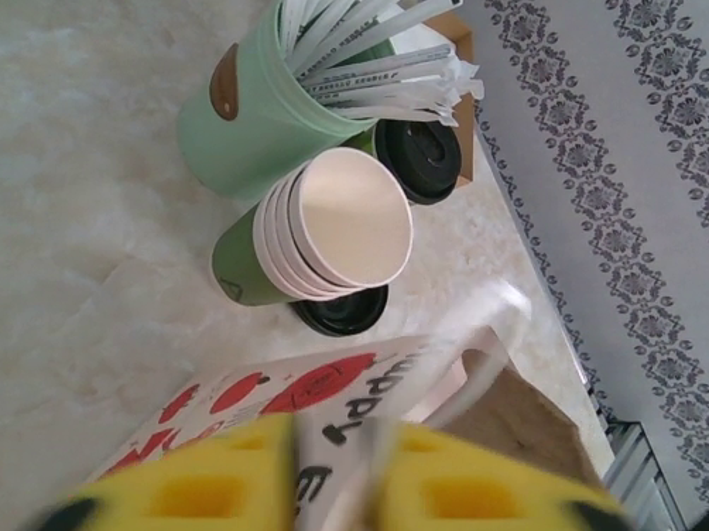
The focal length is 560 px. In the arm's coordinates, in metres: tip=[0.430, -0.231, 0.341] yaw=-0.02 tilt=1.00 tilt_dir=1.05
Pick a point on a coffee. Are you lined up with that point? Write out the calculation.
Coffee: pixel (420, 158)
Going straight down, the gripper lands at: (9, 449)
Gap right in the image ≈ 0.229 m
Gap up in the image ≈ 0.220 m
Image right, in the arm's axes = (cos(yaw), sin(yaw)) = (cos(-0.02), sin(-0.02)) = (1.000, -0.020)
Image up, in the arm's axes = (-sin(yaw), cos(yaw)) = (0.020, 1.000)
Move = gap right × image right + gap up × image up = 0.229 × (1.000, -0.020) + 0.220 × (0.020, 1.000) = (0.233, 0.215) m
Target = tip + move = (0.430, -0.231) + (0.233, 0.215) = (0.663, -0.016) m
Length of the move = √(0.233² + 0.215²) = 0.317 m
Lined up (within 0.02 m)? 0.317 ≥ 0.02, so no
